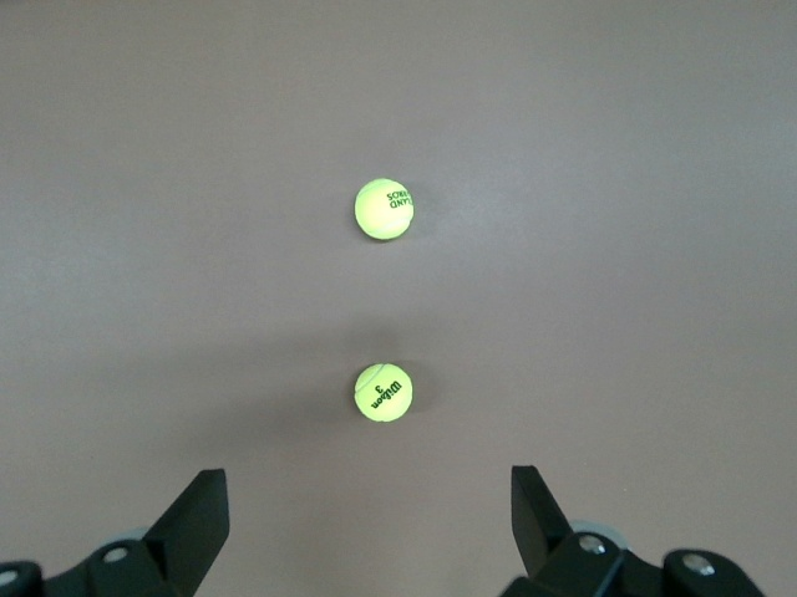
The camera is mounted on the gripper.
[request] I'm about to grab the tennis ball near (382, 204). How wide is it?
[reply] Around 6.5cm.
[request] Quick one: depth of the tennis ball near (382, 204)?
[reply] Around 53.2cm.
